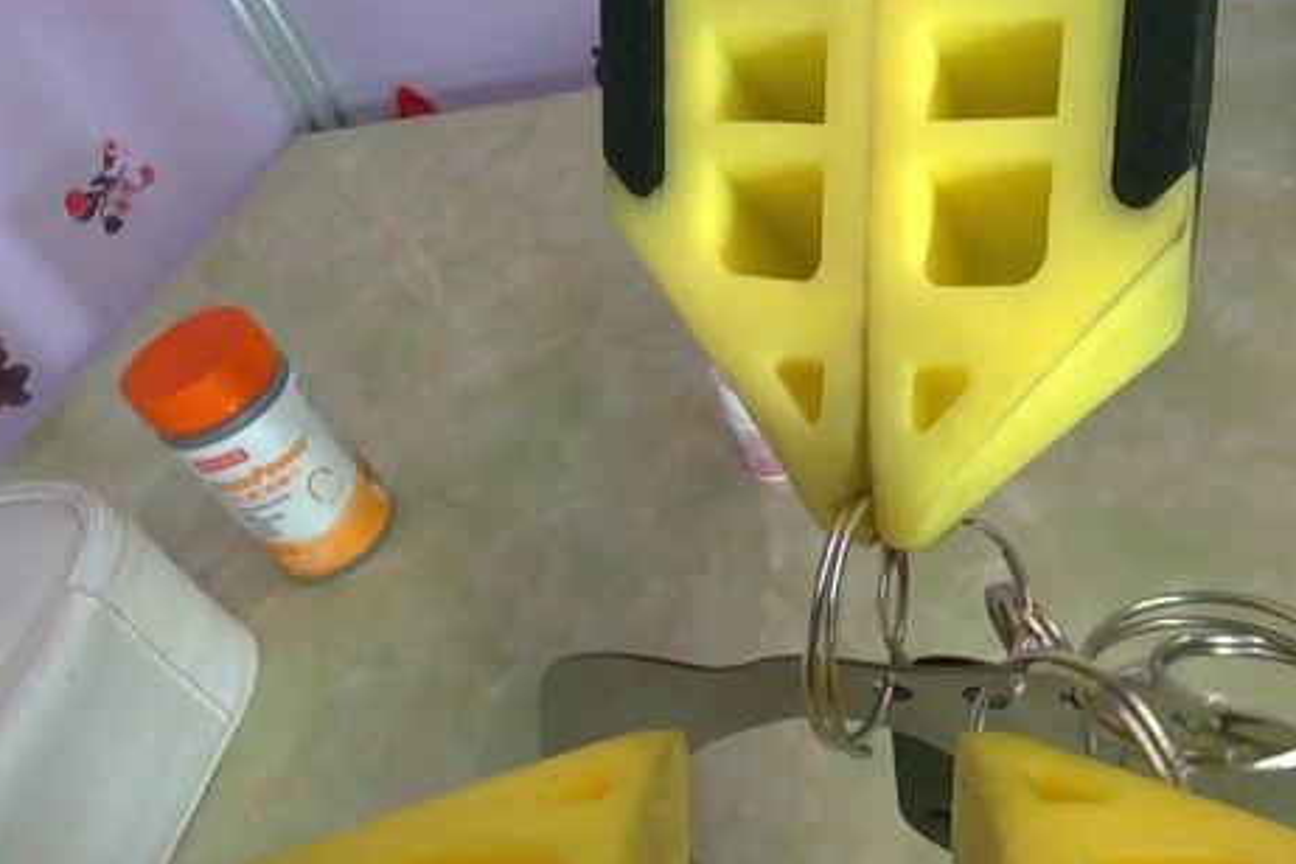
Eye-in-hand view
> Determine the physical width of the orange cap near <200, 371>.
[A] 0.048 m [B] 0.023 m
A
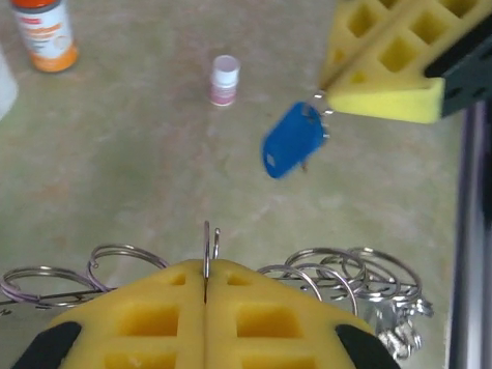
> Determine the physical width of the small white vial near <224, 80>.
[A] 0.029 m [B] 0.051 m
A
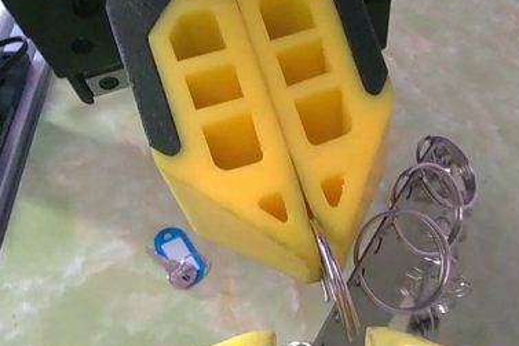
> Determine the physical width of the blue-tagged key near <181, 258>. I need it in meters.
0.022 m
